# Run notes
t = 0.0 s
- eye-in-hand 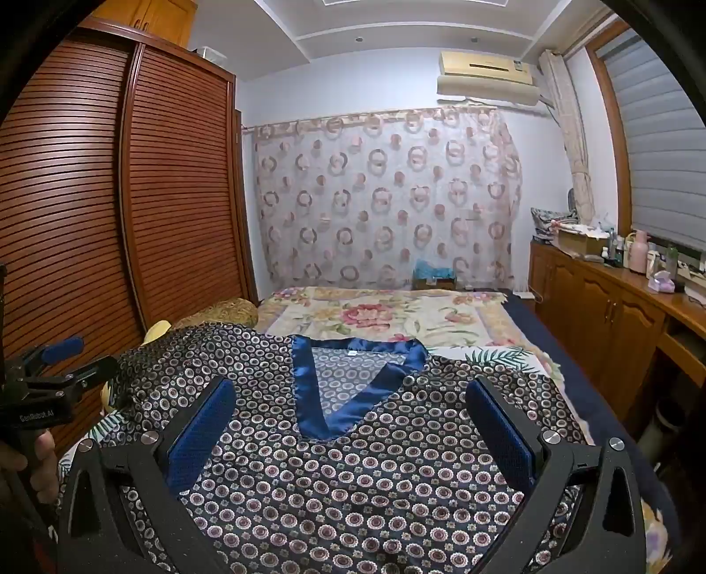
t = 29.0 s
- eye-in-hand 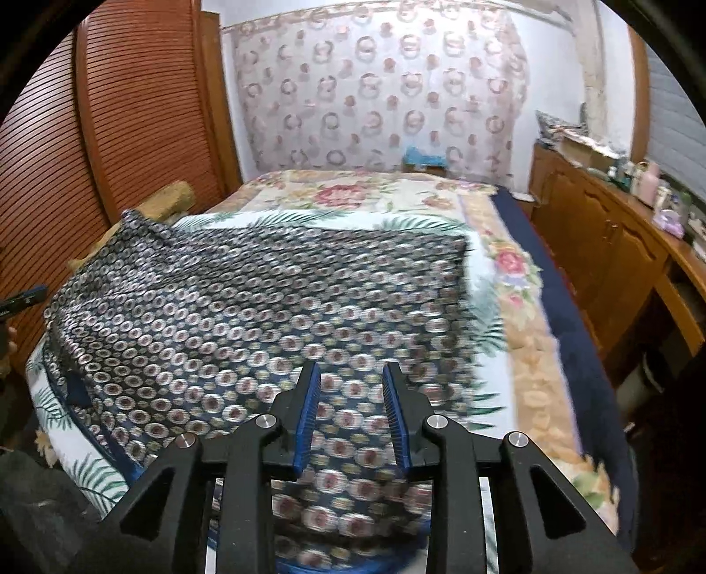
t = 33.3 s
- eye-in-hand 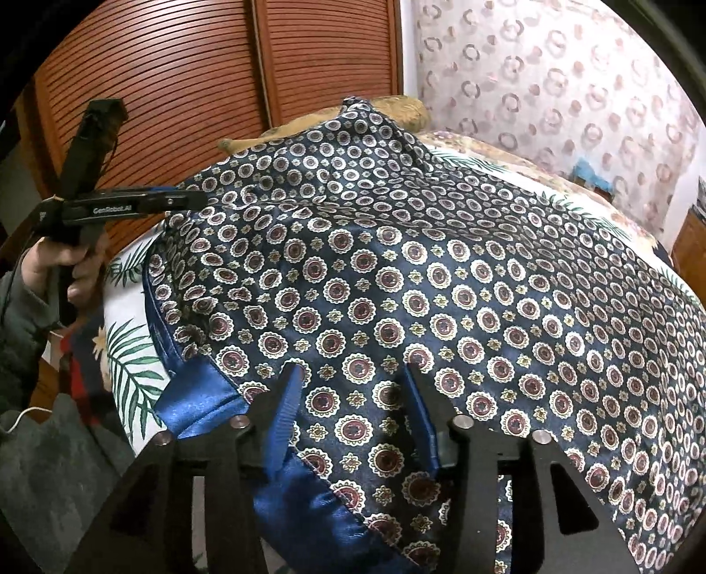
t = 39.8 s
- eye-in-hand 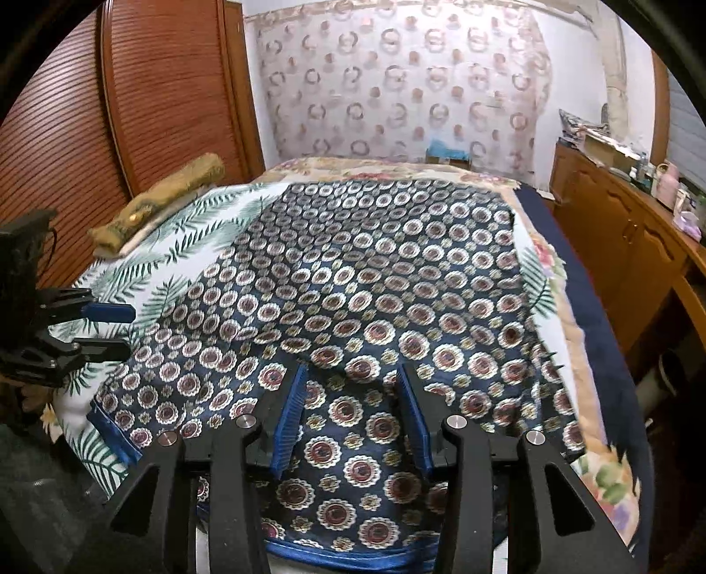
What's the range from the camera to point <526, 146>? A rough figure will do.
5 feet
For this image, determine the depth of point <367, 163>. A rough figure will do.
5 feet
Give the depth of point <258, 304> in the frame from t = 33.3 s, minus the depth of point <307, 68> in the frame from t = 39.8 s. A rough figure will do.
-4 feet
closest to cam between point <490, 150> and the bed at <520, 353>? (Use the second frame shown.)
the bed at <520, 353>
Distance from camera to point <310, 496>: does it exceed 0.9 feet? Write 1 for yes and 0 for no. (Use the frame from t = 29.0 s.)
0
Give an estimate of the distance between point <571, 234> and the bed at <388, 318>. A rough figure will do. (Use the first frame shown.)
4 feet
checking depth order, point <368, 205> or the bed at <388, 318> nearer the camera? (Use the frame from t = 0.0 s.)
the bed at <388, 318>
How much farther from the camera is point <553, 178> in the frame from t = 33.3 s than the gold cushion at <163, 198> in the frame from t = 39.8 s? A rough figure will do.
2 feet
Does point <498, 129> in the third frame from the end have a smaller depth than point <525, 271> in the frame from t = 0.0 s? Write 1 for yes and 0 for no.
1
